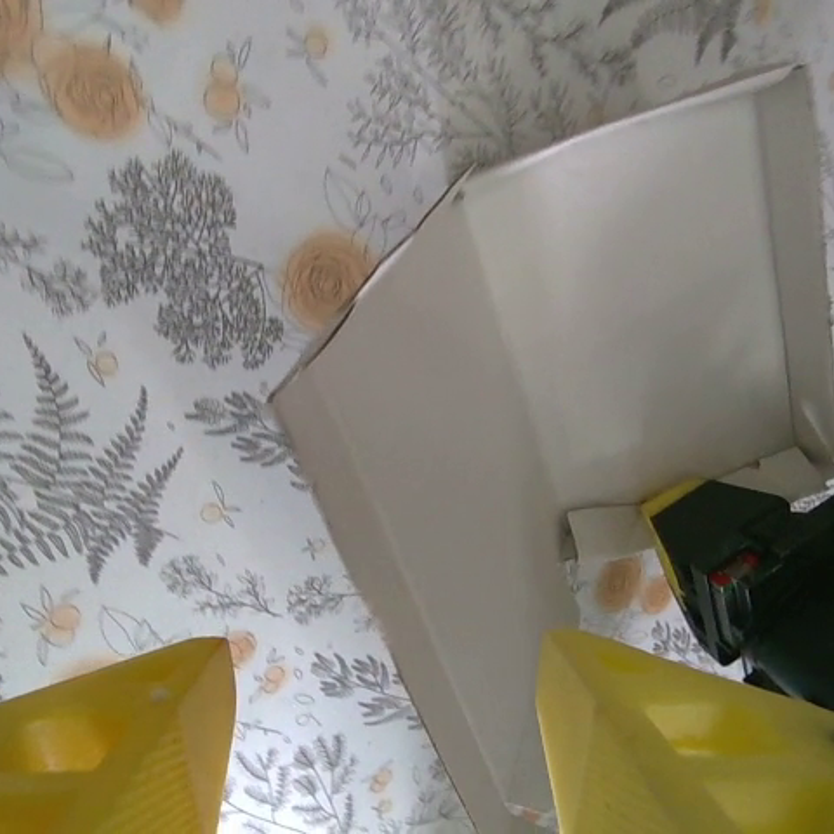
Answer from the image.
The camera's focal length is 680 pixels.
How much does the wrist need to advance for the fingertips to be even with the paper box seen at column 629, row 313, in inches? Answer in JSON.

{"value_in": 8.8}

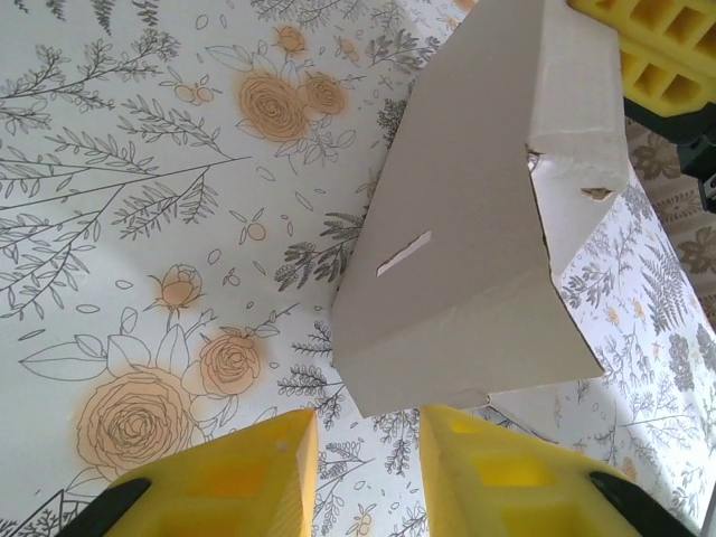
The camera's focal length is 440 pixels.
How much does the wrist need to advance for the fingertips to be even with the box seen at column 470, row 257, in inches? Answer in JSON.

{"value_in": 1.9}

